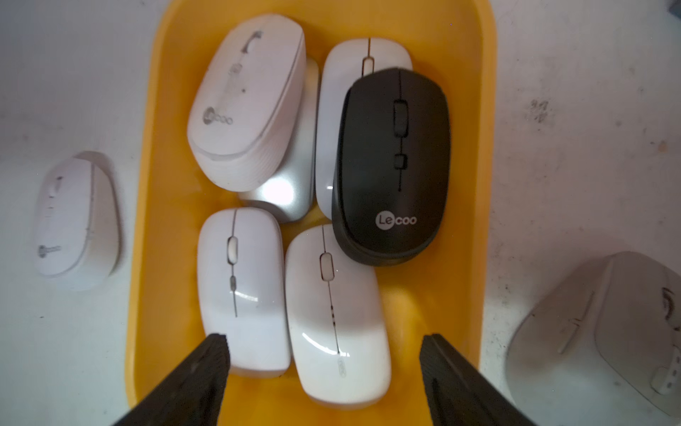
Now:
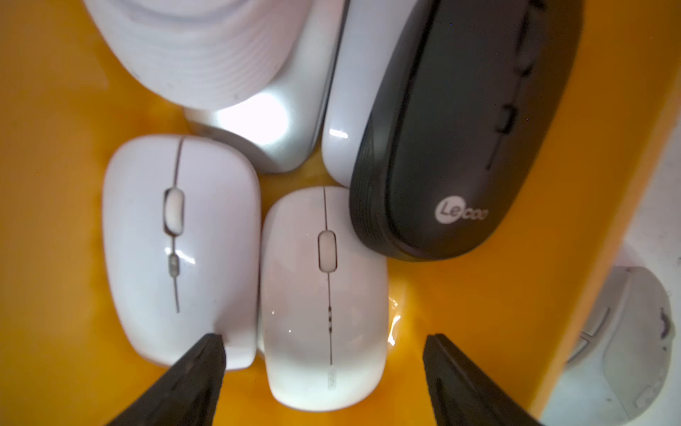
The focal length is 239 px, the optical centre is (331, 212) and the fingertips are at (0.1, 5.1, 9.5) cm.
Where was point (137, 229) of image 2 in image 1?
[213, 263]
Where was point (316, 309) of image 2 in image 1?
[321, 308]
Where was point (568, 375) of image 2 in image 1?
[567, 363]
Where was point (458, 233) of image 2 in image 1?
[399, 236]
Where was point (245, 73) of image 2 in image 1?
[262, 169]
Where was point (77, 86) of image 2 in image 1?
[188, 192]
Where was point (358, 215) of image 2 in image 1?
[337, 236]
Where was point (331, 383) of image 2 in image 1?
[341, 370]
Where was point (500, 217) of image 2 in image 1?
[433, 221]
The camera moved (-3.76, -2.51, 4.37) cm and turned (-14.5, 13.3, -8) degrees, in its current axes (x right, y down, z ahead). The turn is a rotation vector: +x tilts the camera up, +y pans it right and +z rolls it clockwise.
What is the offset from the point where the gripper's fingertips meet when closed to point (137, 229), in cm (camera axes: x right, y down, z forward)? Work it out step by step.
Match in image 1: (213, 263)
Lens distortion: small, but non-square pixels can throw off triangulation
Estimated depth ≈ 8.9 cm
Right of the camera = (x − centre x) × depth ÷ focal length = (137 − 331) × 8.9 ÷ 239 = -7.2 cm
Down from the camera = (y − centre y) × depth ÷ focal length = (229 − 212) × 8.9 ÷ 239 = 0.6 cm
Offset = (right, down, depth) − fingertips = (-7.2, 0.6, 8.9) − (0.1, 5.1, 9.5) = (-7.3, -4.5, -0.6) cm
Between the fingers? no
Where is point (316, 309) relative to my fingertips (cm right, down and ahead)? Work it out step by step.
Match in image 1: (321, 308)
Lens distortion: small
Corrected for the turn = (321, 308) rotated by (14.5, -13.3, 8) degrees = (257, 239)
Disparity in y = 239 − 309 = -70 px
Pixels from centre = 239 − 212 = 27 px
Depth = (focal length × move down − pixels from centre × move ahead) ÷ disparity = (239 × (-2.51) − 27 × 4.37) ÷ (-70) = (-599.89 − 117.99) ÷ (-70) = -717.88 ÷ (-70) = 10.3 cm
Right of the camera ≈ -0.7 cm
Down from the camera ≈ 3.9 cm
Offset = (right, down, depth) − fingertips = (-0.7, 3.9, 10.3) − (0.1, 5.1, 9.5) = (-0.8, -1.2, 0.8) cm
Between the fingers? maybe
